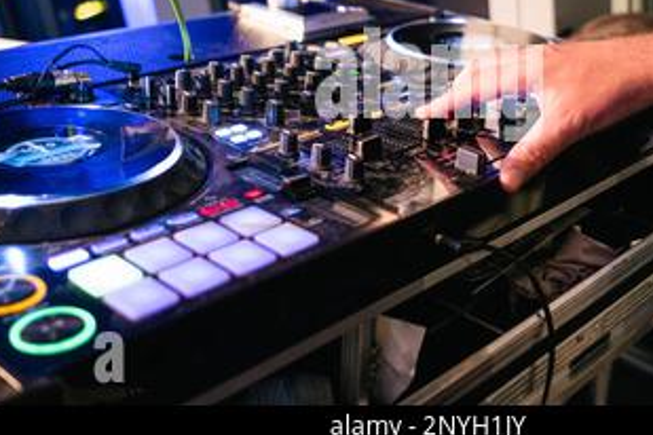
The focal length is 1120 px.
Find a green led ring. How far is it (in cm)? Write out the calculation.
Location: (53, 345)
Edges: (11, 341), (94, 324)
Span in pixels = √((94 − 11)² + (341 − 324)²) = 85 px
Real span ≈ 4.7 cm
Distance = focal length × real span ÷ span in pixels = 1120 × 4.7 ÷ 85 = 61.9 cm
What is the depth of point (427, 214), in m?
0.740
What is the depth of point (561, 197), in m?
0.826
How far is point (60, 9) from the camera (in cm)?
123.5
